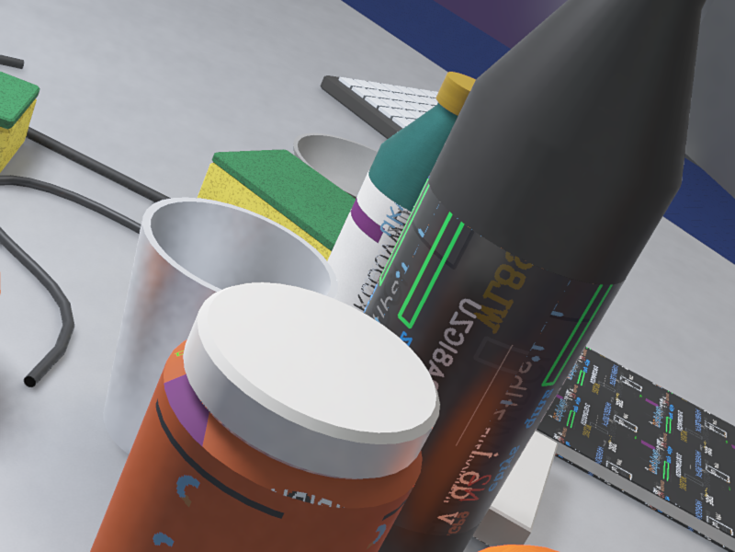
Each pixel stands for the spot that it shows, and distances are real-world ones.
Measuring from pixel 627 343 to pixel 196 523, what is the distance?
20.48 inches

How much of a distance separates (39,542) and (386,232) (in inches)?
8.94

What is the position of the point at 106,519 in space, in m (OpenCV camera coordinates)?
(-0.073, 0.068, 0.294)

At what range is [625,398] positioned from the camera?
62.6cm

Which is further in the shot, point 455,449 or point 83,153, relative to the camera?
point 83,153

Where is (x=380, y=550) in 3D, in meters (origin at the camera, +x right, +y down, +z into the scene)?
(0.005, 0.099, 0.378)

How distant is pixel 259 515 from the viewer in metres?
0.255

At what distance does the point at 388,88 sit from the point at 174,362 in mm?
746

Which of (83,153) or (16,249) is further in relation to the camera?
(83,153)

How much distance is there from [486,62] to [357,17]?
388.3cm

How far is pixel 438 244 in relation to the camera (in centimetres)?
34.3

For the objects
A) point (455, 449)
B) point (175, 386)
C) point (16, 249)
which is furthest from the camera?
point (16, 249)

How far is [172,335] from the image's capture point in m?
0.378

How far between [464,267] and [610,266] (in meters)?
0.047

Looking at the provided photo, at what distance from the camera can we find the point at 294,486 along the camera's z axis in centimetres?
25.4

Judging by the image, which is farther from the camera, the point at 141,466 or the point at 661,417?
the point at 661,417

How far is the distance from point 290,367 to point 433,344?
9.3 cm

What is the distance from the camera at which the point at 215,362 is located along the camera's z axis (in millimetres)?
255

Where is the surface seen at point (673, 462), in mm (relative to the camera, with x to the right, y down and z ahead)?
(169, 102, 580)

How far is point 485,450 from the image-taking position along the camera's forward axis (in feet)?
1.189

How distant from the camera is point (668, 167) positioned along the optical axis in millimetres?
327

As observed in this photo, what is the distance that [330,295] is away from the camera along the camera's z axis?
39.8 cm

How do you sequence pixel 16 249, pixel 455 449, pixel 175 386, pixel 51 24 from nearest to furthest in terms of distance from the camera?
pixel 175 386 < pixel 455 449 < pixel 16 249 < pixel 51 24
